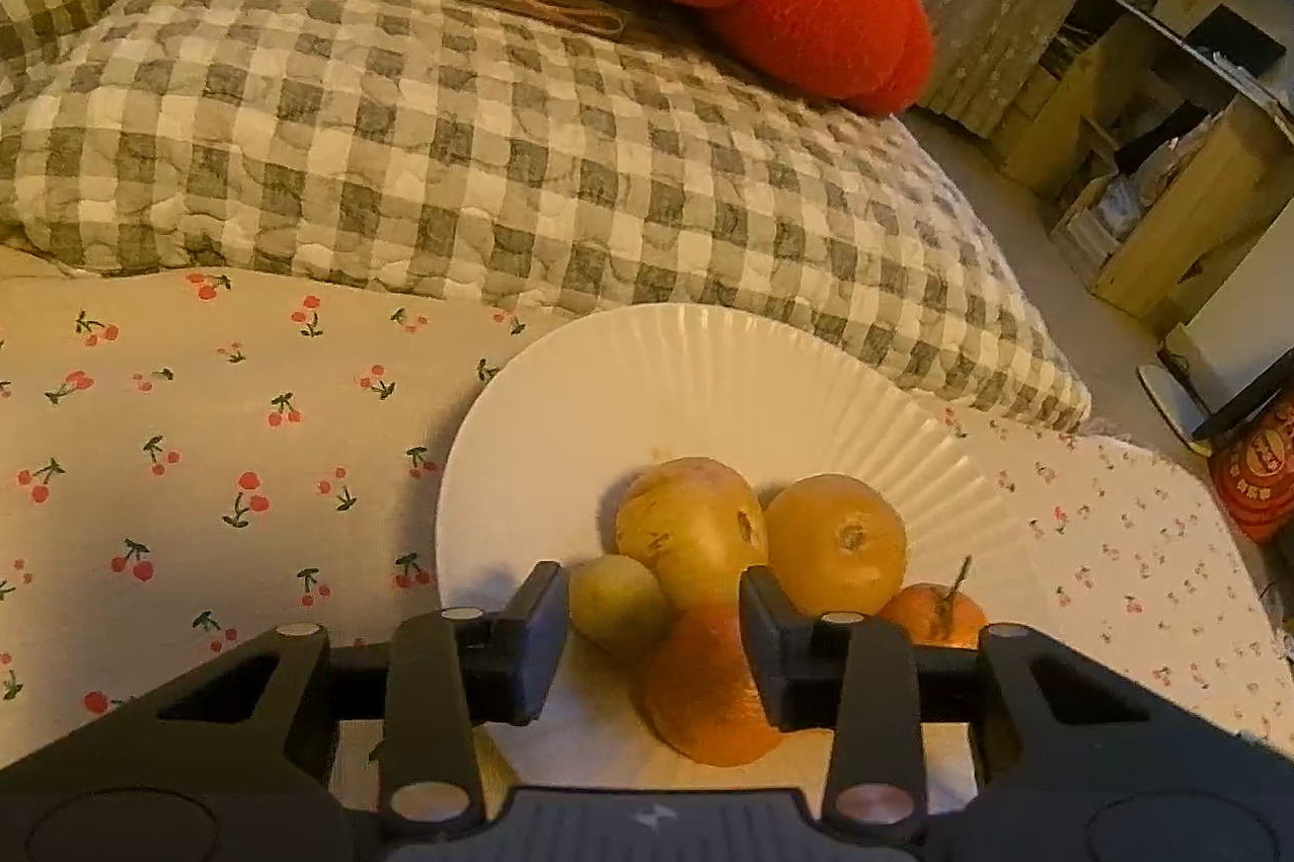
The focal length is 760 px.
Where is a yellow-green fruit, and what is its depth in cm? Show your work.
Pixel: (617, 605)
Opposite edges: (578, 567), (657, 642)
Apparent span = √((657 - 578)² + (642 - 567)²) = 109 px
Physical span ≈ 2.8 cm
Distance from the camera = focal length × physical span / apparent span = 760 × 2.8 / 109 = 19.5 cm
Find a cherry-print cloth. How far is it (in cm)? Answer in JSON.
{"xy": [117, 477], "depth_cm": 18.5}
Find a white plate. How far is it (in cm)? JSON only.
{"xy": [623, 390], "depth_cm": 24.6}
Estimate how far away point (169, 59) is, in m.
0.216
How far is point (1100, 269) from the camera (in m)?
1.673
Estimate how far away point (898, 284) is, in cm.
35.0
